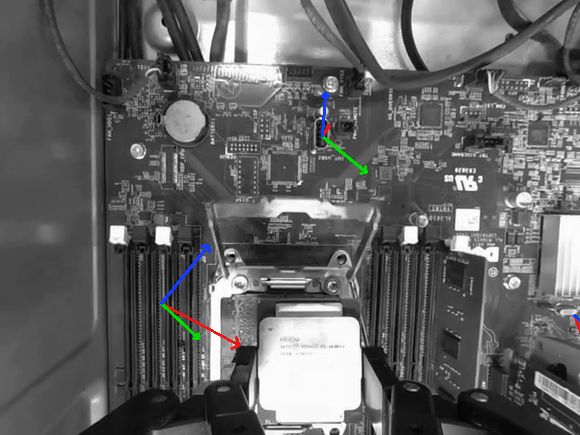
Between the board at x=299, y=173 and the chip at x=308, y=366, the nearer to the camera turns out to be the chip.
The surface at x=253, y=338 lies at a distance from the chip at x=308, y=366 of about 1.4 inches.
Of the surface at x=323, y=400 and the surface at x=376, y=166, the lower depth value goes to the surface at x=323, y=400.
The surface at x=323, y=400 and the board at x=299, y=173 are 4.1 inches apart.
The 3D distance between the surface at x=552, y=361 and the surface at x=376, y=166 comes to 4.7 inches.
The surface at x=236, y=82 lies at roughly 7.0 inches from the camera.
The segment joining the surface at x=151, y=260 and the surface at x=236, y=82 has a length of 3.9 inches.
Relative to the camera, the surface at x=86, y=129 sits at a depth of 6.5 inches.
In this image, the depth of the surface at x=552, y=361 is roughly 6.3 inches.
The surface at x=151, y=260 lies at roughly 7.0 inches from the camera.
